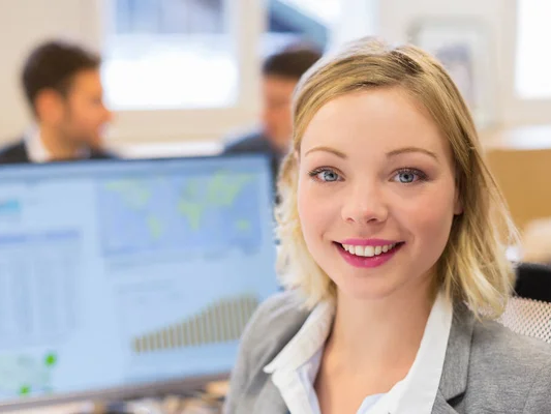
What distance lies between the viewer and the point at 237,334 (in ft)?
3.95

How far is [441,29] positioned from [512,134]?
2.02ft

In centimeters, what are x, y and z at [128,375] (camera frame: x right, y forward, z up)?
(-24, 114, -28)

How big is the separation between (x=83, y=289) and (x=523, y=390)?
69 centimetres

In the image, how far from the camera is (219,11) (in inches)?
127

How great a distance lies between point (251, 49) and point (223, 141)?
1.56 feet

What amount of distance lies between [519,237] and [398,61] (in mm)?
285

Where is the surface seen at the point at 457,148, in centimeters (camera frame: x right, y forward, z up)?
(21, 80, 7)

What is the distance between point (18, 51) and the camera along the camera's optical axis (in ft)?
9.21

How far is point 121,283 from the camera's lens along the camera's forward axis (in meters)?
1.14

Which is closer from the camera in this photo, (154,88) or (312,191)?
(312,191)

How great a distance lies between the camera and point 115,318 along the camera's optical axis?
114 centimetres

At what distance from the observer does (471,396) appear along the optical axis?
2.56 feet

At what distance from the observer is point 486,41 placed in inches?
140

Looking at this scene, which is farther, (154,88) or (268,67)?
(154,88)

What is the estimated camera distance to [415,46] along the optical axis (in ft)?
2.80

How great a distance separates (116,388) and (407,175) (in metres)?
0.63

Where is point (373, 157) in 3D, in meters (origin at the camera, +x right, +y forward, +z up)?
(0.11, 0.77, 0.05)

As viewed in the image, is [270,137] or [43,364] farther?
[270,137]

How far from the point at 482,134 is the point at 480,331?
9.35ft

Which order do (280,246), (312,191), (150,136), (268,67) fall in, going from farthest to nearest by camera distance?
(150,136), (268,67), (280,246), (312,191)

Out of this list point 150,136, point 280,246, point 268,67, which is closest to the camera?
point 280,246

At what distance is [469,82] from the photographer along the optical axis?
11.6 feet
